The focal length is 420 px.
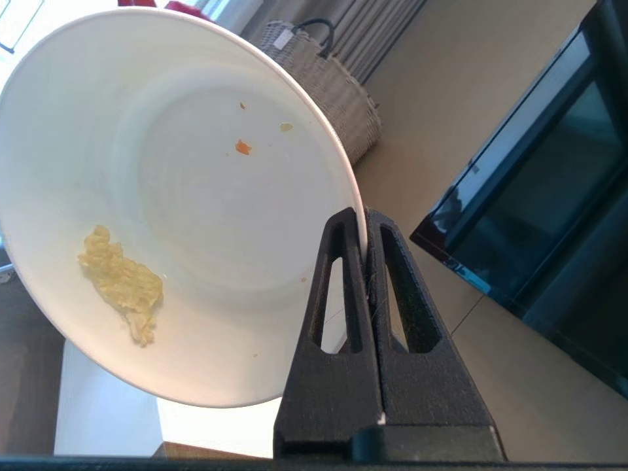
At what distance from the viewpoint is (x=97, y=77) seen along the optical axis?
0.132 m

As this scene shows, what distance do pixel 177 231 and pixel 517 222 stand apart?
22.25 inches

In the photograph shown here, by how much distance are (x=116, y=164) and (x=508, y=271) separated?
0.575 metres

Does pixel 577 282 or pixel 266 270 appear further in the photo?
pixel 577 282

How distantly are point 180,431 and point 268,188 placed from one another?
57.5cm

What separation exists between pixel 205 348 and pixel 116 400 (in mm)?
669

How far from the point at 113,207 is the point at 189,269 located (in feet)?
0.132

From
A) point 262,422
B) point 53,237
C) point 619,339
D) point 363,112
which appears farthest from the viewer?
point 363,112

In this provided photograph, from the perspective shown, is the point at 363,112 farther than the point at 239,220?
Yes

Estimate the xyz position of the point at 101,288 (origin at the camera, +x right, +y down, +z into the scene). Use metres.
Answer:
(-0.085, 0.021, 0.169)

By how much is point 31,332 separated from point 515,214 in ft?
4.329

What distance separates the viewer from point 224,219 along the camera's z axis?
6.94 inches

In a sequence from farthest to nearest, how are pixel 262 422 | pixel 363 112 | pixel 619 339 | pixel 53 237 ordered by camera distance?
pixel 363 112 > pixel 262 422 > pixel 619 339 > pixel 53 237

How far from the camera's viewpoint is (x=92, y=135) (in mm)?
151

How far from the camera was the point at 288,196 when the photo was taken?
0.538 feet

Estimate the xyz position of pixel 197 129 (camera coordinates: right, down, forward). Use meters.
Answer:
(-0.044, -0.040, 0.159)

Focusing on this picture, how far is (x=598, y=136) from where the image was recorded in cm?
56.6

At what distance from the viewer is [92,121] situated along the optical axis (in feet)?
0.481

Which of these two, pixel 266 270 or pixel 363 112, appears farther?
pixel 363 112

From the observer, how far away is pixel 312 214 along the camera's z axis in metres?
0.163

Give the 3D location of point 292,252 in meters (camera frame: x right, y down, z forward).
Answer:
(-0.009, 0.007, 0.174)

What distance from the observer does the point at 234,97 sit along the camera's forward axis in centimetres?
14.9

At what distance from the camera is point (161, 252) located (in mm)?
183
